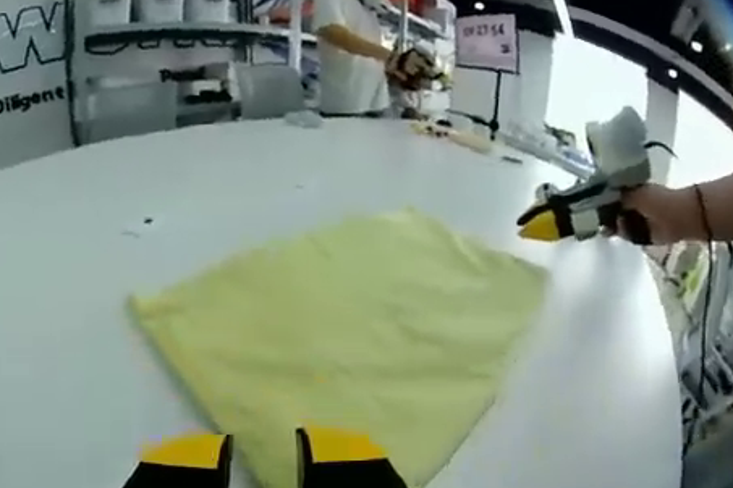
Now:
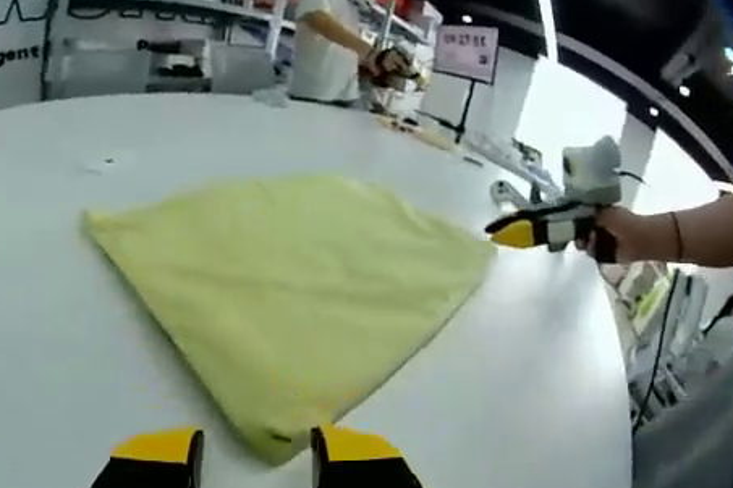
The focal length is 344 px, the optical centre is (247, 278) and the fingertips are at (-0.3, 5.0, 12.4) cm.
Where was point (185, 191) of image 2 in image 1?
[230, 253]
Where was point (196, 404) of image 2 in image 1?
out of view
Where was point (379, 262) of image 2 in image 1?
[437, 319]
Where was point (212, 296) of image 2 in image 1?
[269, 385]
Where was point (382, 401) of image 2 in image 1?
[443, 485]
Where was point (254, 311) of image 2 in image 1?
[312, 398]
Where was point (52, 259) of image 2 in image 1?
[102, 351]
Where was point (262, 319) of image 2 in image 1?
[320, 406]
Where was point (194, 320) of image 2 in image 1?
[251, 417]
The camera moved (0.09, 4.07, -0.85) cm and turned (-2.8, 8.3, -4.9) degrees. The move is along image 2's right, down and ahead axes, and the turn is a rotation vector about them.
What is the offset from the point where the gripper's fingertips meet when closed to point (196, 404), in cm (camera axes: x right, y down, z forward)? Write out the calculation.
Same point in image 1: out of view, so can't triangulate
Estimated depth ≈ 13.9 cm
Right of the camera ≈ -2.2 cm
Down from the camera ≈ 5.4 cm
Offset = (right, down, depth) - fingertips = (-2.2, 5.4, 13.9) - (-0.3, 5.0, 12.4) = (-1.9, 0.4, 1.5) cm
Is that point where the fingertips would close? maybe
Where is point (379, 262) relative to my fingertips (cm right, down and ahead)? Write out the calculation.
Same point in image 1: (437, 319)
Lens distortion: too large to triangulate
Estimated depth ≈ 25.1 cm
Right of the camera ≈ 10.1 cm
Down from the camera ≈ -1.3 cm
Offset = (right, down, depth) - fingertips = (10.1, -1.3, 25.1) - (-0.3, 5.0, 12.4) = (10.4, -6.3, 12.7) cm
Is that point where the fingertips would close? no
